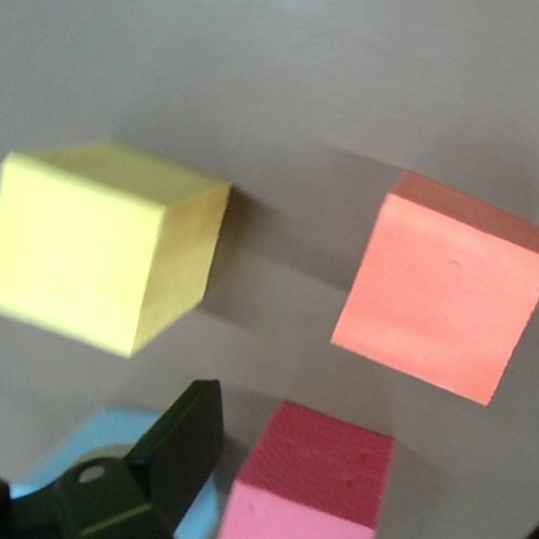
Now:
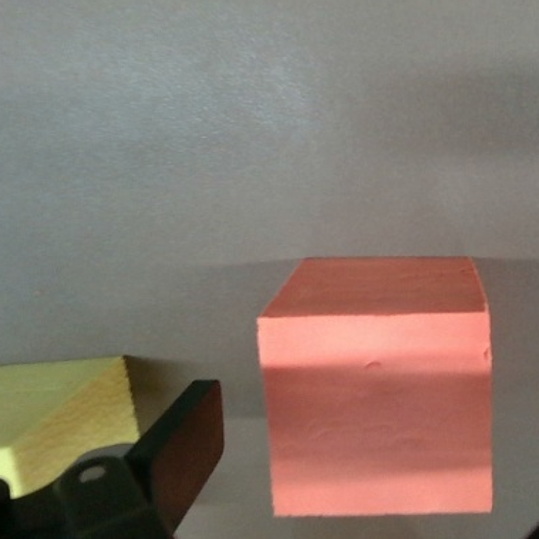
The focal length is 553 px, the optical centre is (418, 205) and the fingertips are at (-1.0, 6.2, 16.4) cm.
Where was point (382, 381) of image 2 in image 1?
[455, 277]
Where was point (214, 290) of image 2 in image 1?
[324, 164]
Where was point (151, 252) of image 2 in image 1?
[290, 114]
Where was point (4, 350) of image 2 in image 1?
[144, 137]
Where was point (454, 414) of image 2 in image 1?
[494, 324]
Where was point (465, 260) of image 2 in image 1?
[530, 224]
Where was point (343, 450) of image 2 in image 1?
[403, 314]
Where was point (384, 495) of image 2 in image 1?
[417, 361]
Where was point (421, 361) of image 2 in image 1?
[490, 275]
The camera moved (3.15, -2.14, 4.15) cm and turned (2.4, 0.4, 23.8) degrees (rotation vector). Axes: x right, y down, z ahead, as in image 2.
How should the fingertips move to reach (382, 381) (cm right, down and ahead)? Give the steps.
Same point in image 1: (455, 277)
Lens distortion: small
Corrected for the turn = (455, 277) rotated by (-2.4, -0.4, -23.8) degrees = (482, 280)
Shift in y = 280 − 381 = -101 px
Pixels from centre = 280 − 205 = 75 px
Depth = (focal length × move down − pixels from centre × move ahead) ÷ shift = (553 × (-2.14) − 75 × 4.15) ÷ (-101) = (-1183.42 − 311.25) ÷ (-101) = -1494.67 ÷ (-101) = 14.8 cm
Right of the camera = (x − centre x) × depth ÷ focal length = (382 − 418) × 14.8 ÷ 553 = -1.0 cm
Down from the camera = (y − centre y) × depth ÷ focal length = (381 − 205) × 14.8 ÷ 553 = 4.7 cm
Offset = (right, down, depth) − fingertips = (-1.0, 4.7, 14.8) − (-1.0, 6.2, 16.4) = (0.0, -1.5, -1.6) cm
Between the fingers? maybe
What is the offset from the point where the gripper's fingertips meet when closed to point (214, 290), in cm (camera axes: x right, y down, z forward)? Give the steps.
Same point in image 1: (324, 164)
Lens distortion: small
Corrected for the turn = (324, 164) rotated by (-2.4, -0.4, -23.8) degrees = (316, 229)
Shift in x = 316 − 214 = 102 px
Pixels from centre = 316 − 418 = -102 px
Depth = (focal length × move right − pixels from centre × move ahead) ÷ shift = (553 × 3.15 − (-102) × 4.15) ÷ 102 = (1741.95 − (-423.3)) ÷ 102 = 2165.25 ÷ 102 = 21.2 cm
Right of the camera = (x − centre x) × depth ÷ focal length = (214 − 418) × 21.2 ÷ 553 = -7.8 cm
Down from the camera = (y − centre y) × depth ÷ focal length = (290 − 205) × 21.2 ÷ 553 = 3.3 cm
Offset = (right, down, depth) − fingertips = (-7.8, 3.3, 21.2) − (-1.0, 6.2, 16.4) = (-6.8, -2.9, 4.8) cm
Between the fingers? no
